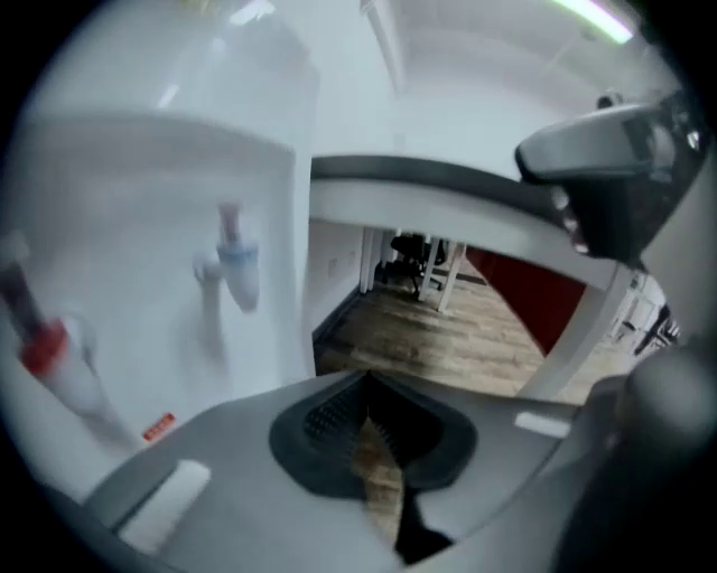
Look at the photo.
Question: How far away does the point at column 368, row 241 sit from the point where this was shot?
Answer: About 1.312 m.

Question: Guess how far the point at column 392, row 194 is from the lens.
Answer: About 0.175 m.

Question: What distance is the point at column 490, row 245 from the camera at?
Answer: About 0.161 m.

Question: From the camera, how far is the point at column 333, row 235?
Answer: About 0.874 m.

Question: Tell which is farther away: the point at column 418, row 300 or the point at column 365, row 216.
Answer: The point at column 418, row 300.

